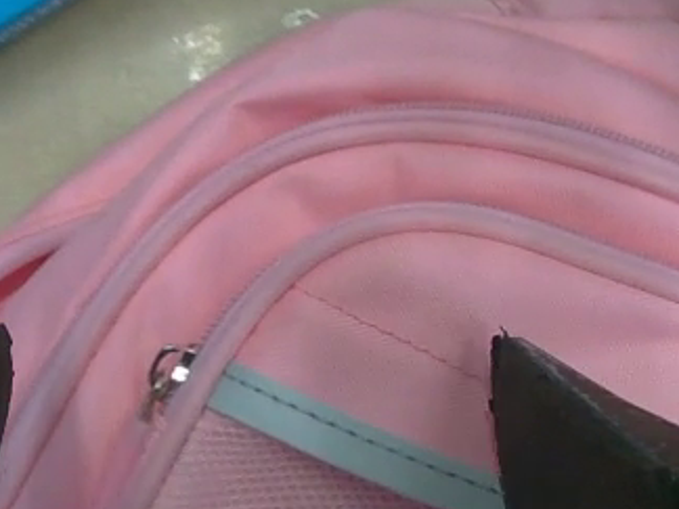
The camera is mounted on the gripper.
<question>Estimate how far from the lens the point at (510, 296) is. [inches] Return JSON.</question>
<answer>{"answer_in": 6}</answer>
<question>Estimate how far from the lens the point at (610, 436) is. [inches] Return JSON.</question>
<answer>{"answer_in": 4}</answer>
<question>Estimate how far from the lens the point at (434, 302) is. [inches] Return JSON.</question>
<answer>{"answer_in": 6}</answer>
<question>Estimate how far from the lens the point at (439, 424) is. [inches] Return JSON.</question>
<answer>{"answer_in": 6}</answer>
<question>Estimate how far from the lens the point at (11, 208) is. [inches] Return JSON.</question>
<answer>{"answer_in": 10}</answer>
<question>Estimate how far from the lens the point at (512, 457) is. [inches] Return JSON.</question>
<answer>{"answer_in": 5}</answer>
